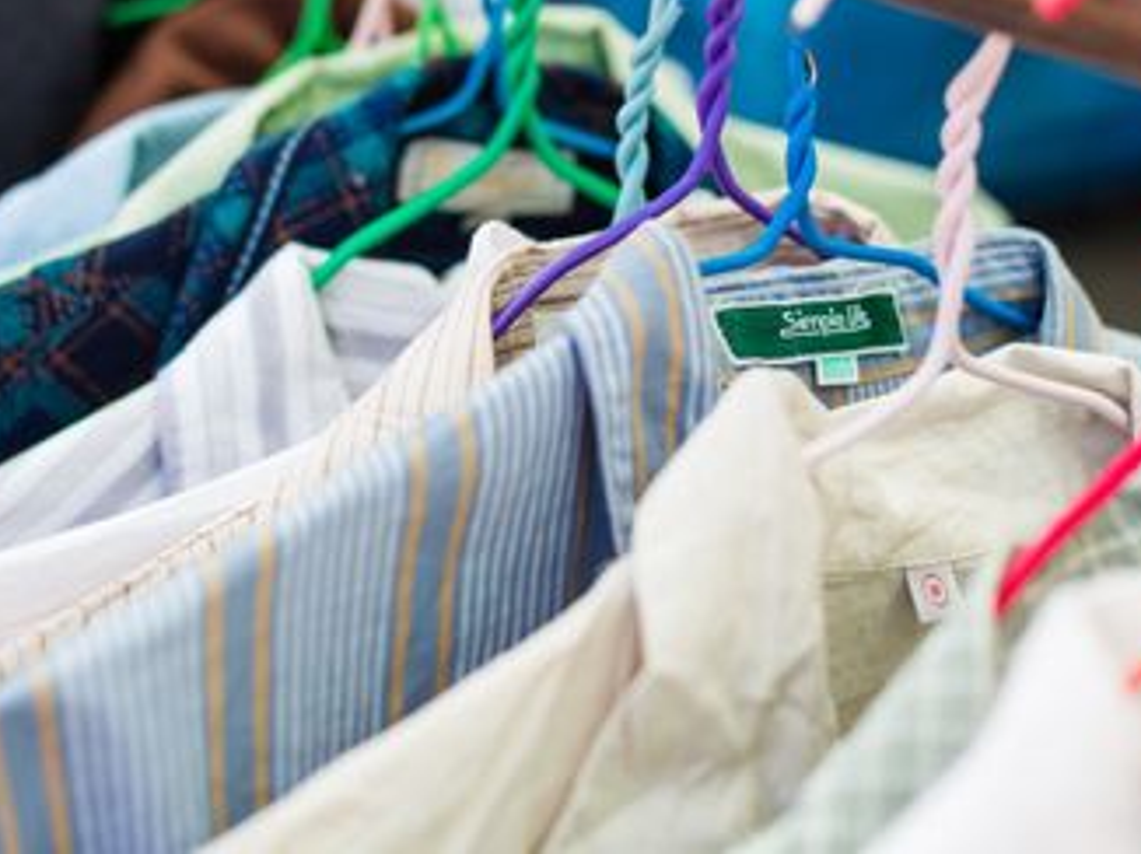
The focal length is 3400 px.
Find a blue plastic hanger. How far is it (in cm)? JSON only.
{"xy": [803, 113], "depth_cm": 99.7}
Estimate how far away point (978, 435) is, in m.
1.015
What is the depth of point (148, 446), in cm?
110.2
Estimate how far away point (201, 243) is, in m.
1.168
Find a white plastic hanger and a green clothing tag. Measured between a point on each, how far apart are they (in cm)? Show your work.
White plastic hanger: pixel (946, 176), depth ≈ 92.6 cm
Green clothing tag: pixel (813, 330), depth ≈ 107.9 cm
Offset across the image ≈ 5.1 cm
Depth offset = 107.9 − 92.6 = 15.3 cm
Distance = √(offset across the image² + depth offset²) = √(5.1² + 15.3²) = 16.1 cm
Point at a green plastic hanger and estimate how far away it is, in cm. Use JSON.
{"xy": [505, 68], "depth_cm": 118.3}
